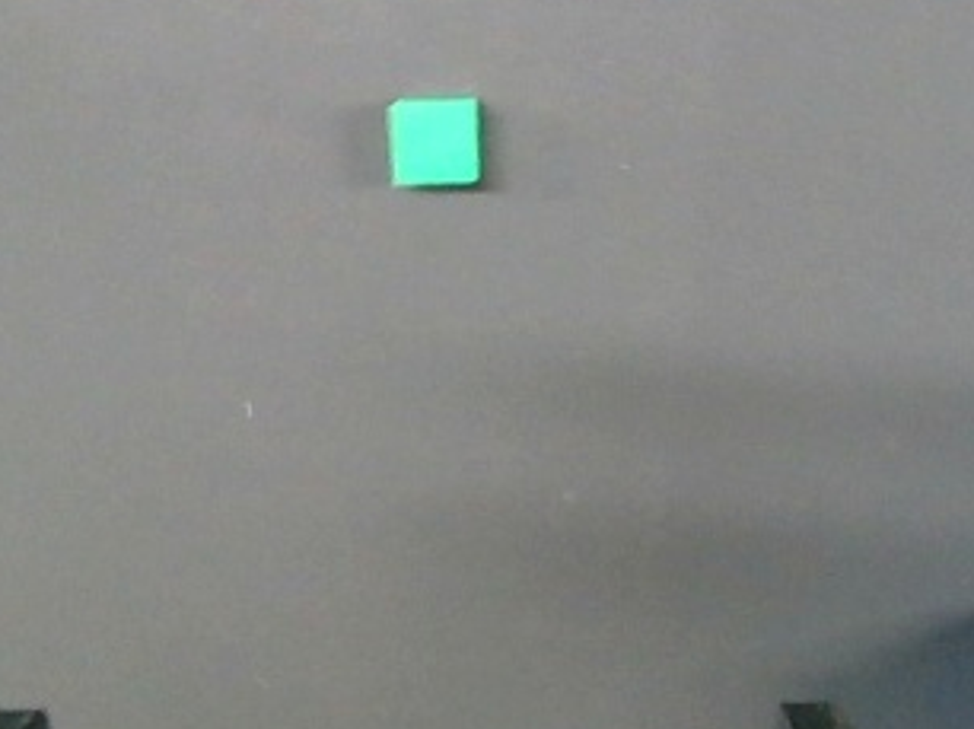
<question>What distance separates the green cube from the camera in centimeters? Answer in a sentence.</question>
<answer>The green cube sits about 53.9 cm away.</answer>
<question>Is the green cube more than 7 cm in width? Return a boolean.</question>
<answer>False</answer>
